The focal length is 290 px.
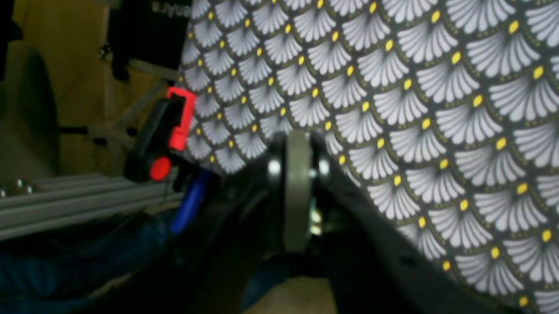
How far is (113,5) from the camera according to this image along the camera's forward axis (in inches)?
37.12

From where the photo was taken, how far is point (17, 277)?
1.608 ft

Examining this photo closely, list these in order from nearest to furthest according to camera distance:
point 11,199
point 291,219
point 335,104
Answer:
point 291,219 < point 335,104 < point 11,199

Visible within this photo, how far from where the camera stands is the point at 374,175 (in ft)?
0.619

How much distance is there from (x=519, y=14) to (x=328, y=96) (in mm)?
112

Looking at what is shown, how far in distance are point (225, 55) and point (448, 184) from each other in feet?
0.634

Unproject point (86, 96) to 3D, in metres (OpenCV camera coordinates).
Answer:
(-0.994, -0.310, 1.539)

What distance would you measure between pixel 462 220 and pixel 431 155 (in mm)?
42

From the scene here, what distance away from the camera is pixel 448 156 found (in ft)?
0.542

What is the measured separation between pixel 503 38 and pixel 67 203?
0.563 meters

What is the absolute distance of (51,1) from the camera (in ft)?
5.582

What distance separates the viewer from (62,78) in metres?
1.665

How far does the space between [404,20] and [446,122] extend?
2.62 inches

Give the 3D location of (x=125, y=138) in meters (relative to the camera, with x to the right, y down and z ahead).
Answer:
(-0.667, -0.080, 1.283)

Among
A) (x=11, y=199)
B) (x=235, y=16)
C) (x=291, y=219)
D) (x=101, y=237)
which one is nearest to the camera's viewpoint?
(x=291, y=219)

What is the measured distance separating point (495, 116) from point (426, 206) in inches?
2.48

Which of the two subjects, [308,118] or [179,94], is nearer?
[308,118]

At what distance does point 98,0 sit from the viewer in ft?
2.979

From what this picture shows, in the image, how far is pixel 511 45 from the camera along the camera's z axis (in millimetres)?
149

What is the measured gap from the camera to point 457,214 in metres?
0.165

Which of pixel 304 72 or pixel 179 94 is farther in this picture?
pixel 179 94

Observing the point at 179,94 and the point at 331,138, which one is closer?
the point at 331,138

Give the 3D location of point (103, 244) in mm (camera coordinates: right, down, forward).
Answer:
(-360, 180, 598)
